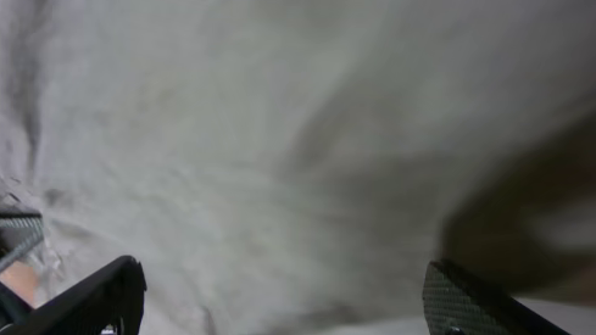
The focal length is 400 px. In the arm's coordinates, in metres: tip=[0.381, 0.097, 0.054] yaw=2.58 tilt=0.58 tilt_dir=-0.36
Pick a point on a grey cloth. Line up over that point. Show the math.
Grey cloth: at (293, 102)
Spot straight below the gripper: (378, 158)
Gap right in the picture ≈ -0.035 m
Gap up in the picture ≈ 0.011 m
Picture right, in the arm's axes = (cos(yaw), sin(yaw)) = (cos(2.58), sin(2.58)) = (-0.846, 0.533)
Picture up, in the arm's axes = (-sin(yaw), cos(yaw)) = (-0.533, -0.846)
Move = gap right × picture right + gap up × picture up = -0.035 × (-0.846, 0.533) + 0.011 × (-0.533, -0.846) = (0.024, -0.028) m
Target = tip + move = (0.381, 0.097) + (0.024, -0.028) = (0.405, 0.069) m
Distance to move = √(0.024² + (-0.028)²) = 0.037 m
Lined up before the move (within 0.02 m)? 0.037 ≥ 0.02, so no
